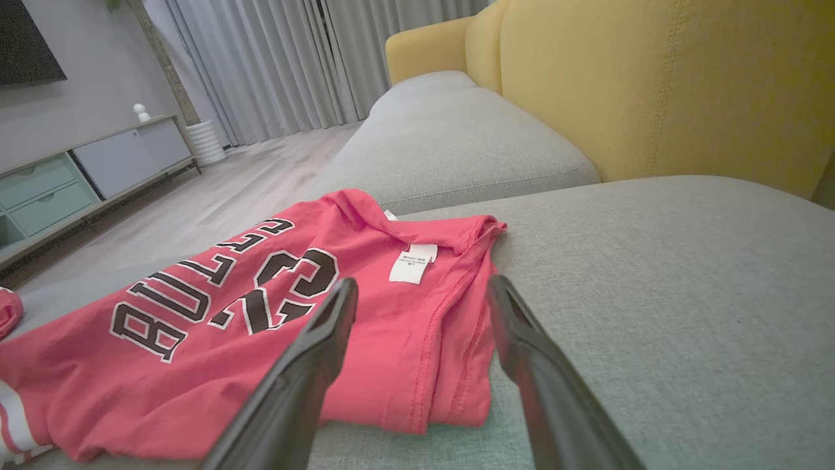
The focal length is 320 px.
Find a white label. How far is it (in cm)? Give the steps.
Pixel: (409, 265)
Endpoints: (393, 265), (424, 270)
Span in pixels = √((424 − 393)² + (270 − 265)²) = 31 px
Physical span ≈ 2.5 cm
Distance from the camera = focal length × physical span ÷ span in pixels = 320 × 2.5 ÷ 31 = 25.8 cm
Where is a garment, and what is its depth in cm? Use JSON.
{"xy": [132, 377], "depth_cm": 20.1}
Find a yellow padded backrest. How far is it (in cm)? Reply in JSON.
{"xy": [680, 85], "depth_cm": 40.7}
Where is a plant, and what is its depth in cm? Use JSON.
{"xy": [184, 102], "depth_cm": 276.2}
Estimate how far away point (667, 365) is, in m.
0.164
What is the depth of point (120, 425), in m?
0.178
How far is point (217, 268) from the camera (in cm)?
26.5
